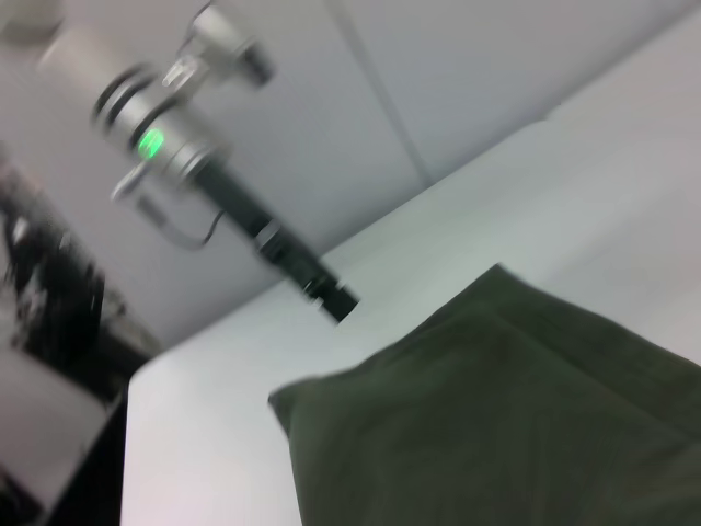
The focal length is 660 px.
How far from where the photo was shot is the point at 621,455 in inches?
13.40

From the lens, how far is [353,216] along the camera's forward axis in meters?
0.84

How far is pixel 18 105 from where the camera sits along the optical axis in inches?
27.56

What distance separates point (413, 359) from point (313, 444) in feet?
0.30

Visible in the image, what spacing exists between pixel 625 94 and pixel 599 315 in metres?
0.43

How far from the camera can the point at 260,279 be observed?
0.83 m

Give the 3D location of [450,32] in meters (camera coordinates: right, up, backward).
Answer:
(0.114, 0.282, -0.809)

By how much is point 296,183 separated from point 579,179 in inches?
13.12

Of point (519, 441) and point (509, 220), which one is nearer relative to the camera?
point (519, 441)

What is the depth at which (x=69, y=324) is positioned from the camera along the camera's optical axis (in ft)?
4.71

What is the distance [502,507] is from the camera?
0.35 metres

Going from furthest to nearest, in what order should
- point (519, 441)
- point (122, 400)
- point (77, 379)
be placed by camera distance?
1. point (77, 379)
2. point (122, 400)
3. point (519, 441)

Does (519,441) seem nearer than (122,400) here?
Yes

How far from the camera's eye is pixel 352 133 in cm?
81.0

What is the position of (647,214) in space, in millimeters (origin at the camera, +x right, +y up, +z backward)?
(229, 40, -527)

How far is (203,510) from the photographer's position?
0.48 meters

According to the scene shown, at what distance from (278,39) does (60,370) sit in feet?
3.46

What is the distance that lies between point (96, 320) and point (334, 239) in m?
0.84

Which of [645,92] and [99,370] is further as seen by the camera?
[99,370]

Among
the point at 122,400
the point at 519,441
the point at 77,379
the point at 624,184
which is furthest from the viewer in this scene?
the point at 77,379

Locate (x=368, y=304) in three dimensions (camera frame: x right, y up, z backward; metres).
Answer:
(0.012, -0.038, -0.642)

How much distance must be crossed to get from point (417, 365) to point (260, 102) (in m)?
0.42

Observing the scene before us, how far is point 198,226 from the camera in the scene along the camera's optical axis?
79.1 centimetres
